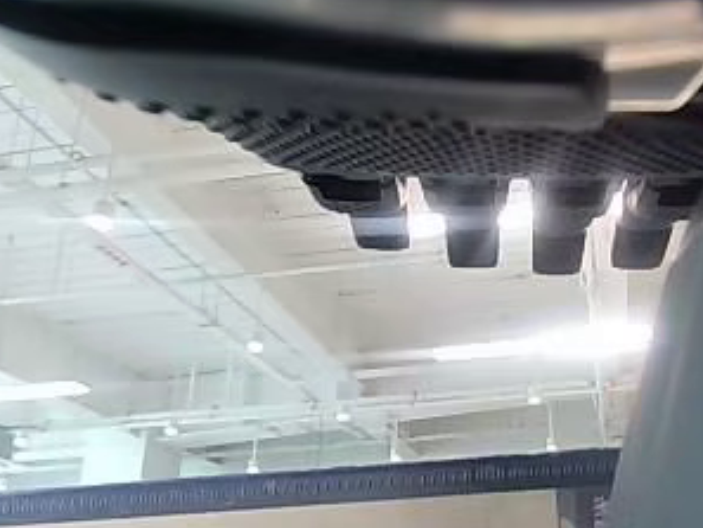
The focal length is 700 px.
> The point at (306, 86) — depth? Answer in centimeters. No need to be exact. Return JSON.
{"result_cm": 6}
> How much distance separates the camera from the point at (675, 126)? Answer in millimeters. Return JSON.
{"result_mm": 58}
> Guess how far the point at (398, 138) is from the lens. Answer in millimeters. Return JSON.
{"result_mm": 73}
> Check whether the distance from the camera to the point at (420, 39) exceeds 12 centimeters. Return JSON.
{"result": false}
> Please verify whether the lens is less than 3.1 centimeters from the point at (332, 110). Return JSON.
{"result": false}
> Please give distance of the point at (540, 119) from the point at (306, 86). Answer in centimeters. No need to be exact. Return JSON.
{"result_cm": 2}
